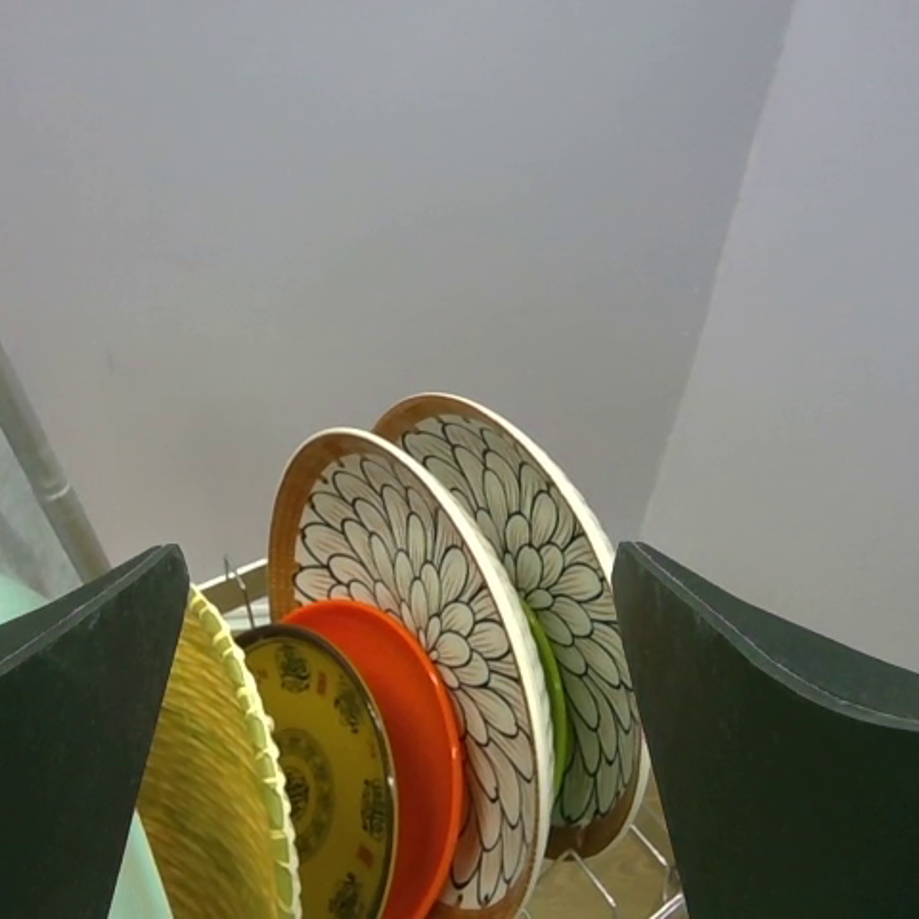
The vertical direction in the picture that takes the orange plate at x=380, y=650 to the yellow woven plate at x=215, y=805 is down.
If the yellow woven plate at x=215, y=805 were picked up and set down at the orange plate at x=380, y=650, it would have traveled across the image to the right.
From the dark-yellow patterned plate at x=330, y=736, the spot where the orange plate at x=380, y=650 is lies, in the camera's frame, 2.1 cm to the right, 3.5 cm up and 0.8 cm forward.
